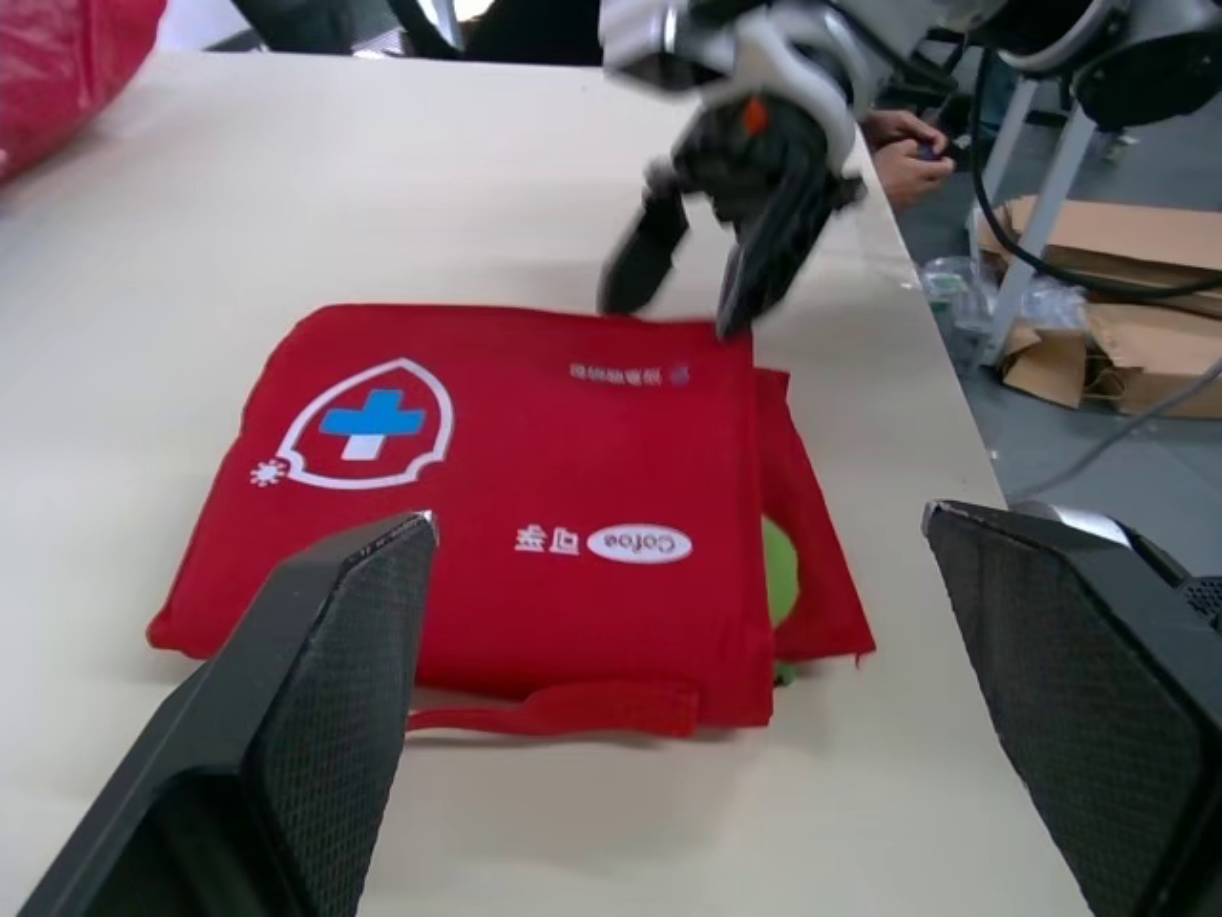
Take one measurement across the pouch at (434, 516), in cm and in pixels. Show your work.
Actual size: about 20.2 cm
Edges: (204, 503), (837, 539)
Apparent size = sqrt((837 - 204)^2 + (539 - 503)^2) = 634 px
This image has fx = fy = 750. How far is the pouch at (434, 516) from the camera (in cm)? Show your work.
Distance = focal length * actual size / apparent size = 750 * 20.2 / 634 = 23.9 cm
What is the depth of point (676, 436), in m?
0.24
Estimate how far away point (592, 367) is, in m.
0.27
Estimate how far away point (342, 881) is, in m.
0.07
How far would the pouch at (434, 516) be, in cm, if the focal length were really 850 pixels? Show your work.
Distance = focal length * actual size / apparent size = 850 * 20.2 / 634 = 27.1 cm
